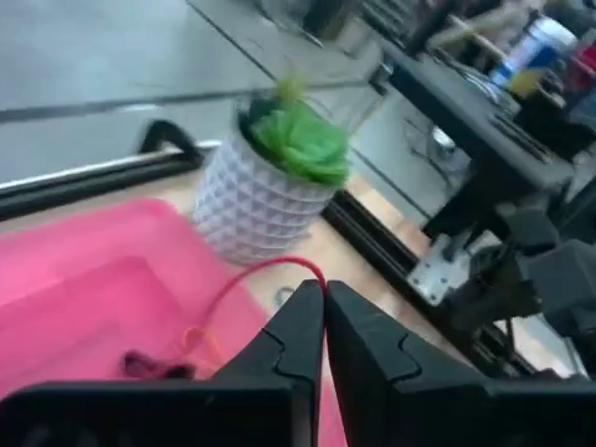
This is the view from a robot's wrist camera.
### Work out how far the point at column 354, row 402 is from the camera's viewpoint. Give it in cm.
About 7.7 centimetres.

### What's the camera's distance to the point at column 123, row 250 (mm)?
About 363 millimetres.

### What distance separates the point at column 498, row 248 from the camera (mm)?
About 449 millimetres.

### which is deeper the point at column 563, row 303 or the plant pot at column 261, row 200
The plant pot at column 261, row 200.

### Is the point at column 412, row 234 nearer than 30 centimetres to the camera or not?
No.

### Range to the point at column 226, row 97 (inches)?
About 92.0 inches.

